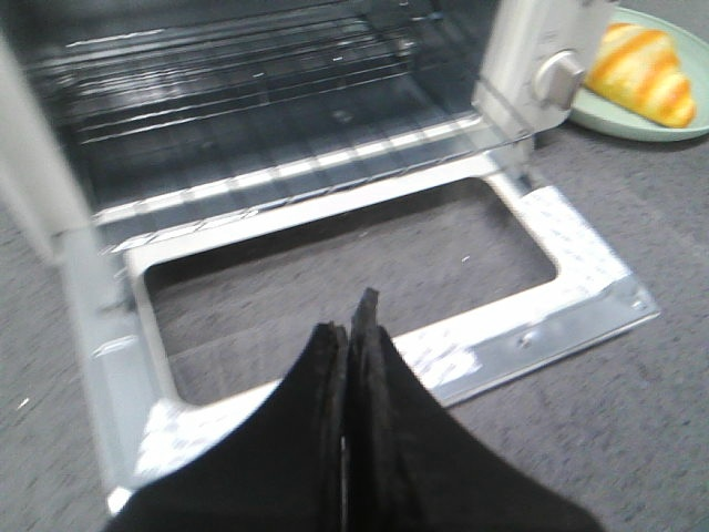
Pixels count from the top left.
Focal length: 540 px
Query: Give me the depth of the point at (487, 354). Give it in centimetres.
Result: Somewhere near 27.3 cm.
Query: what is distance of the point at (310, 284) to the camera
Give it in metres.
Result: Roughly 0.334 m from the viewpoint.
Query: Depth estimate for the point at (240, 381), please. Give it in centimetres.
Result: Around 29.0 cm.
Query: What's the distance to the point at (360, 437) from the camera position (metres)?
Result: Approximately 0.092 m.
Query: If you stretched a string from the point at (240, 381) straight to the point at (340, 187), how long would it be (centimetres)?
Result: About 12.7 cm, straight-line.
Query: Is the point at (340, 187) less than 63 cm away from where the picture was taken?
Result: Yes.
